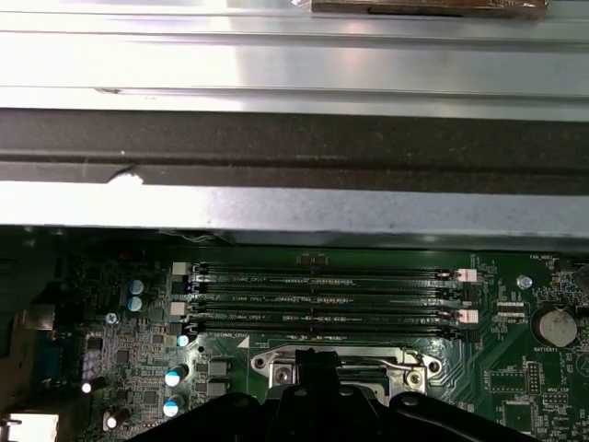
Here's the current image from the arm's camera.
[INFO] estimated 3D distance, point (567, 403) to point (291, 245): 0.17 m
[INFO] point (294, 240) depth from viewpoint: 0.20 m
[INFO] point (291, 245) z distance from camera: 0.21 m
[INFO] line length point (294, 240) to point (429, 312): 0.08 m
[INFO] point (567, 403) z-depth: 0.19 m
